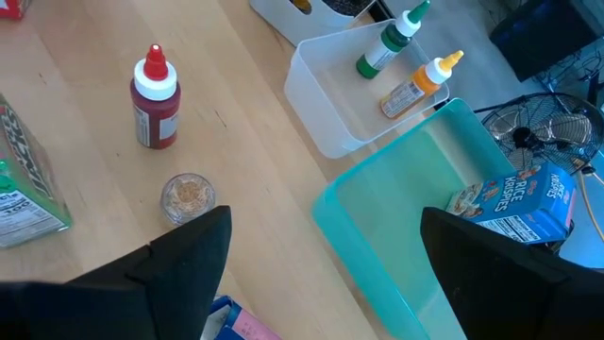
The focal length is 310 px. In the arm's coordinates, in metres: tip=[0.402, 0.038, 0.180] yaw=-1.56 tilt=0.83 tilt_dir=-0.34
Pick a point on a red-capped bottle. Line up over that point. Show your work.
Red-capped bottle: pixel (155, 99)
Where the gripper would land: (234, 267)
Error right in the picture: about -0.081 m
Error up in the picture: about 0.104 m
Picture right, in the arm's axes = (cos(yaw), sin(yaw)) = (cos(-1.56), sin(-1.56)) = (0.011, -1.000)
Picture up, in the arm's axes = (-sin(yaw), cos(yaw)) = (1.000, 0.011)
Move = error right * picture right + error up * picture up = -0.081 * (0.011, -1.000) + 0.104 * (1.000, 0.011) = (0.103, 0.082) m
Target = tip + move = (0.402, 0.038) + (0.103, 0.082) = (0.505, 0.120) m
Length of the move = sqrt(0.103^2 + 0.082^2) = 0.132 m
Lined up before the move (within 0.02 m)? 0.132 >= 0.02, so no
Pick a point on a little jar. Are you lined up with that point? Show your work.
Little jar: pixel (189, 197)
Where the gripper would land: (234, 267)
Error right in the picture: about -0.049 m
Error up in the picture: about 0.043 m
Picture right, in the arm's axes = (cos(yaw), sin(yaw)) = (cos(-1.56), sin(-1.56)) = (0.011, -1.000)
Picture up, in the arm's axes = (-sin(yaw), cos(yaw)) = (1.000, 0.011)
Move = error right * picture right + error up * picture up = -0.049 * (0.011, -1.000) + 0.043 * (1.000, 0.011) = (0.042, 0.049) m
Target = tip + move = (0.402, 0.038) + (0.042, 0.049) = (0.444, 0.087) m
Length of the move = sqrt(0.042^2 + 0.049^2) = 0.065 m
Lined up (within 0.02 m)? 0.065 >= 0.02, so no
